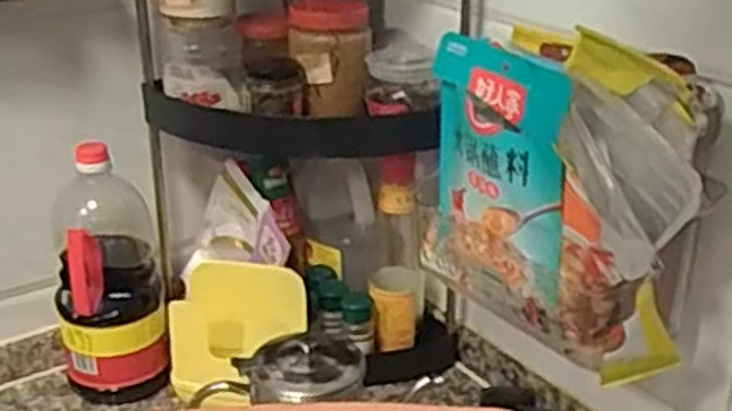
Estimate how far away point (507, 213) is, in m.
0.76
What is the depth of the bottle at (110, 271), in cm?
98.8
